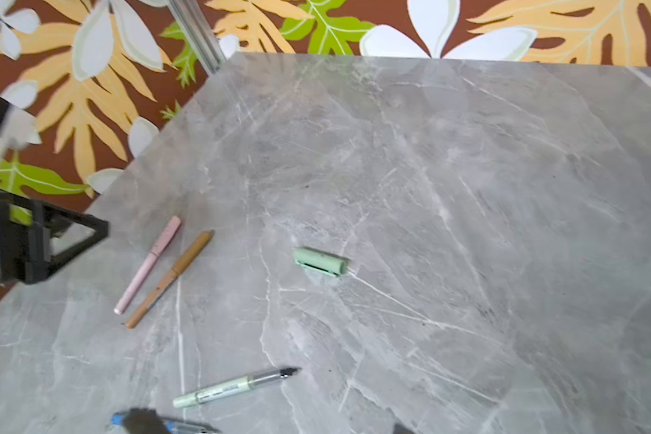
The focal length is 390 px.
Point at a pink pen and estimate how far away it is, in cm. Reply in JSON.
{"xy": [174, 224], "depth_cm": 51.8}
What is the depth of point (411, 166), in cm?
41.3
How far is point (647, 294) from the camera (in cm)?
26.3
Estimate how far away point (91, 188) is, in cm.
73.0
